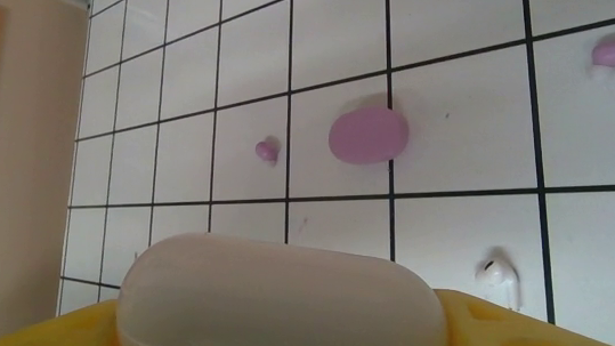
Query: Next, the distance between the white charging case at (280, 332) and the white earbud at (498, 274).
Result: 26.3cm
Query: Jaw opening for the pale purple case at (369, 135)?
Result: 4.2cm
Query: Say which is more distant from the camera: the white earbud or the pale purple case at (369, 135).
Result: the pale purple case
Query: Looking at this photo, what's the depth of the white charging case at (280, 332)?
Result: 6.9cm
Query: Give me a length estimate for the pale purple case at (369, 135).
Result: 6.1cm
